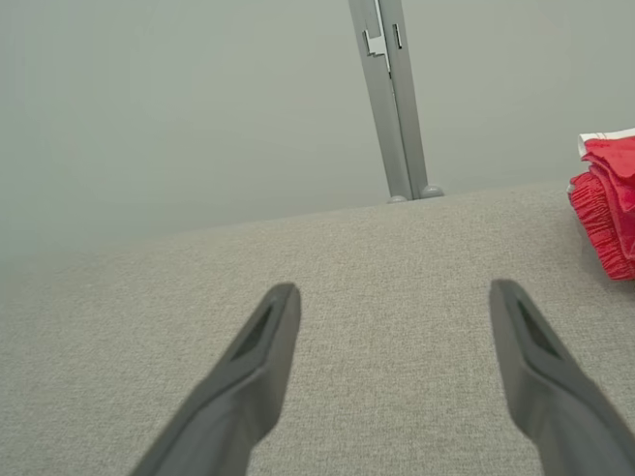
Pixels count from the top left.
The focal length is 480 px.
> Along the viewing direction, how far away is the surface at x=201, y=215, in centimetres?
Approximately 90.1 cm
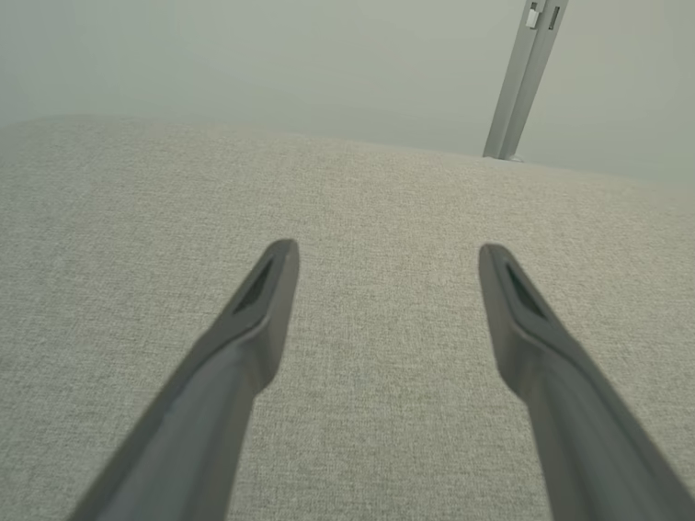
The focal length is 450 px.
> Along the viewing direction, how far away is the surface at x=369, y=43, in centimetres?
Approximately 68.0 cm
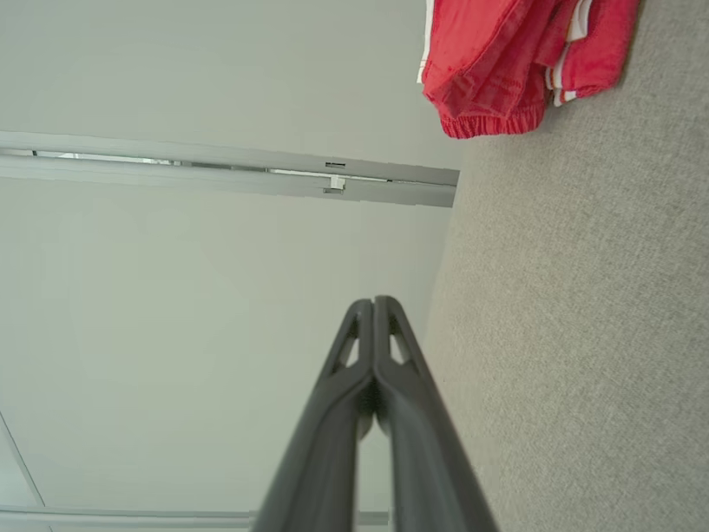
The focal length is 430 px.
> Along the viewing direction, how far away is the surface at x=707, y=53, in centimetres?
Approximately 12.7 cm
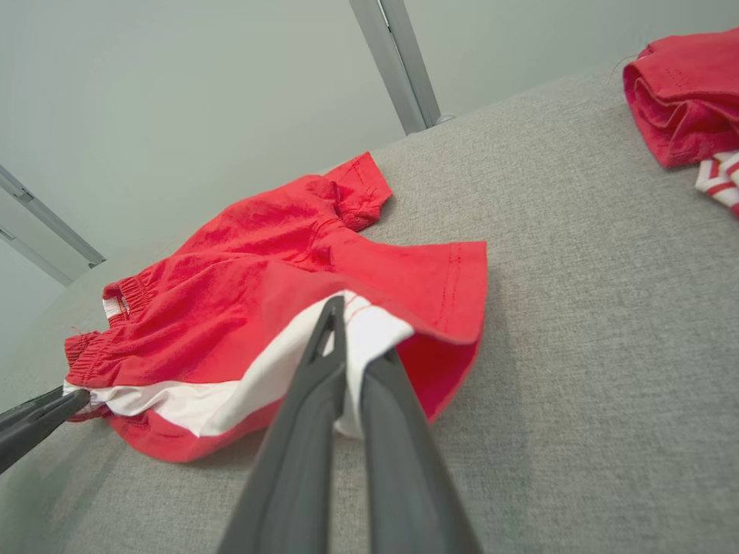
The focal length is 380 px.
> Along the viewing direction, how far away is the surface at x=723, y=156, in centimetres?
Approximately 17.6 cm
